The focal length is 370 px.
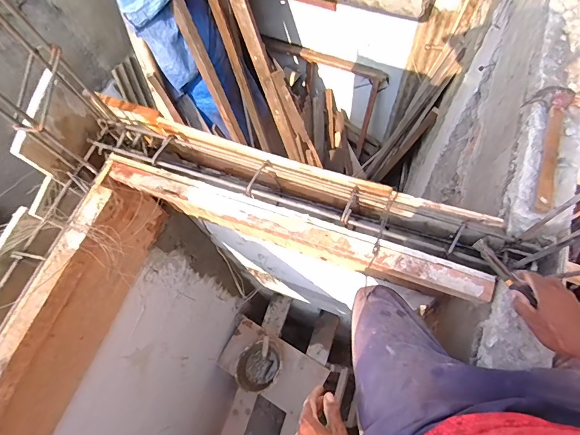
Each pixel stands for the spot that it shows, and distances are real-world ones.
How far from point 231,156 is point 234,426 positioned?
5.602 feet

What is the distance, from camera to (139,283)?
1117 millimetres

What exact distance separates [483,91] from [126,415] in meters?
2.09

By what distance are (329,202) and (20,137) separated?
620 mm

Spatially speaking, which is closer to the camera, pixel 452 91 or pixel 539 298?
pixel 539 298

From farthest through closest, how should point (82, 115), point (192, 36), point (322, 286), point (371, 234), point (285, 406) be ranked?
point (192, 36), point (285, 406), point (322, 286), point (82, 115), point (371, 234)

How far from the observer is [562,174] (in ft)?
2.29

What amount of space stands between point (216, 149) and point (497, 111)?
0.74m

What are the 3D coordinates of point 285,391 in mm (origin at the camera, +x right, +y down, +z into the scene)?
(-21, 935, 1989)

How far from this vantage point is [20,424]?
2.583ft

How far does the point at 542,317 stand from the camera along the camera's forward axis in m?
0.52

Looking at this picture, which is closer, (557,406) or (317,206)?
(557,406)

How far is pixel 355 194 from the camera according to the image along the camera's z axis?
0.74 m

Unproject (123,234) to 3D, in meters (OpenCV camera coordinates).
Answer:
(-0.399, 0.041, 0.916)

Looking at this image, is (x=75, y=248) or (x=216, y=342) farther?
(x=216, y=342)

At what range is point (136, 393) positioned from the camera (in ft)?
5.93

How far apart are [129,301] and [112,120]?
1.770 ft

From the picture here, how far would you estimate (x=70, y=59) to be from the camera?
2449mm

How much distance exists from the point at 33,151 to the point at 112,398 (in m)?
1.38

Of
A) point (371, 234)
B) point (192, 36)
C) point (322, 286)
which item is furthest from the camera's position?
point (192, 36)

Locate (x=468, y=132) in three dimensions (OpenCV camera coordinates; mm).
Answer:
(693, -329, 1440)

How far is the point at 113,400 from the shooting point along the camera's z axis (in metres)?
1.71

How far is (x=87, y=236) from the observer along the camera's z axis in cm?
74.8
